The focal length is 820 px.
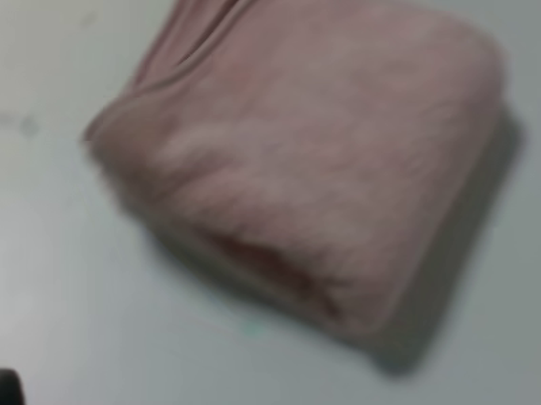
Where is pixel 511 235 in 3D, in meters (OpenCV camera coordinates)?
(0.125, 0.017, 0.421)

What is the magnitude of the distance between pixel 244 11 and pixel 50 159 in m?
0.127

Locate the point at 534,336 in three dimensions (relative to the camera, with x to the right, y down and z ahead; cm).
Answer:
(12.8, 6.5, 39.3)

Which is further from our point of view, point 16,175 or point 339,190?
point 16,175

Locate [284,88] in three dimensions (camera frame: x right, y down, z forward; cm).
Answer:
(0.7, -5.6, 40.4)

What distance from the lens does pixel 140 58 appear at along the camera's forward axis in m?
0.467

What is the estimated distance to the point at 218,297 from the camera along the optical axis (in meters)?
0.406

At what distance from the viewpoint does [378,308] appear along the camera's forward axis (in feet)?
1.184

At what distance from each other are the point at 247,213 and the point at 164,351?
8.1 cm

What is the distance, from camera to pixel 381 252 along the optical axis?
0.358m

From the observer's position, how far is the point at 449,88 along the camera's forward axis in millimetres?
405

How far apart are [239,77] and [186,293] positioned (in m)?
0.109

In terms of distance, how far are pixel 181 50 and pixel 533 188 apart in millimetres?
202

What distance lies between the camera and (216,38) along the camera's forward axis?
1.406ft

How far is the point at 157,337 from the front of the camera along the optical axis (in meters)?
0.396

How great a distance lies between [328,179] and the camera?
1.218 feet

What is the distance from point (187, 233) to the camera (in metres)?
0.392

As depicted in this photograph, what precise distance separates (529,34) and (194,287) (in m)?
0.254

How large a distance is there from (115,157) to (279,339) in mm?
115
